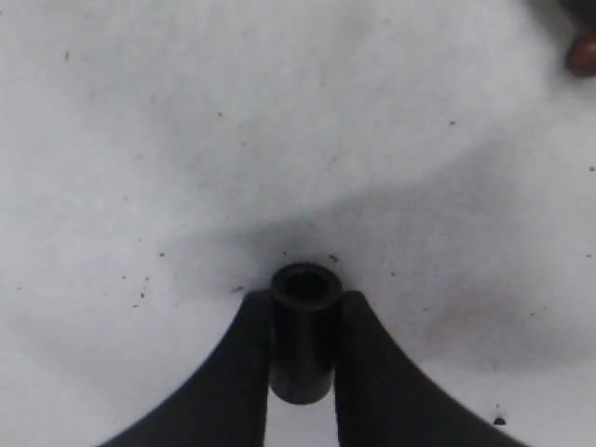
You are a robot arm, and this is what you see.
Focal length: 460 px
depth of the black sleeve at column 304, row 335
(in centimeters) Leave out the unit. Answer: 10.5
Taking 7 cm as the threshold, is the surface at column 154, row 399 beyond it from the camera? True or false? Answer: True
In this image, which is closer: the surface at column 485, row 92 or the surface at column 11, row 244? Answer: surface at column 485, row 92
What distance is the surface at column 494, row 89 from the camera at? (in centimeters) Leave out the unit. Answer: 9.8
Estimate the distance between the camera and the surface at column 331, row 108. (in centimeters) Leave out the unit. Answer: 10.2
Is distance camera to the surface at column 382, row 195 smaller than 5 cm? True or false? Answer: False
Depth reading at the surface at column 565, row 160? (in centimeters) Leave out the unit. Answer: 10.6
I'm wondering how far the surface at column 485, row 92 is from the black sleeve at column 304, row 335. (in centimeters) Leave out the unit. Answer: 6.7
